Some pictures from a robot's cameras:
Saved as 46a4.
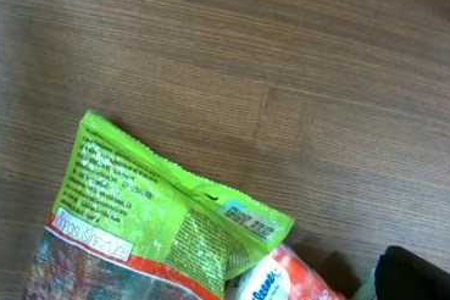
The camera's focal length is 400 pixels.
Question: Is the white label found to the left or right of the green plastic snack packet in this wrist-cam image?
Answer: Left

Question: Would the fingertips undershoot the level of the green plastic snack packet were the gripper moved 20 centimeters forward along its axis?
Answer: Nope

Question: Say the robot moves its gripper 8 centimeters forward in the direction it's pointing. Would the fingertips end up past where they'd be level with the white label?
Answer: Nope

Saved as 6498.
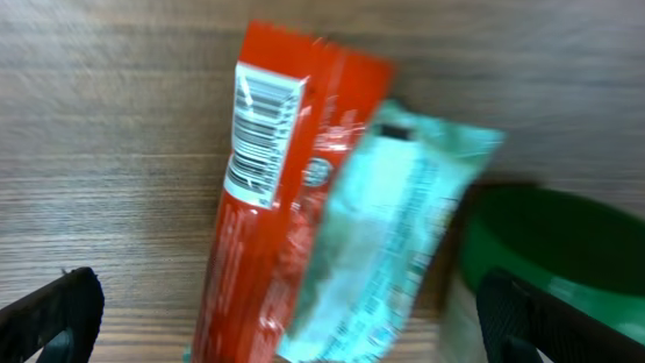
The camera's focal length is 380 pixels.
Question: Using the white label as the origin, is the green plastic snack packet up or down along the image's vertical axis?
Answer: Down

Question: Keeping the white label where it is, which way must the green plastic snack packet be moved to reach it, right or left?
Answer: Left

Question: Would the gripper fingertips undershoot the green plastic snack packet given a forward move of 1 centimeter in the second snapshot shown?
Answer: Yep

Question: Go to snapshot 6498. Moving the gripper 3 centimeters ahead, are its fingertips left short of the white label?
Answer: Nope

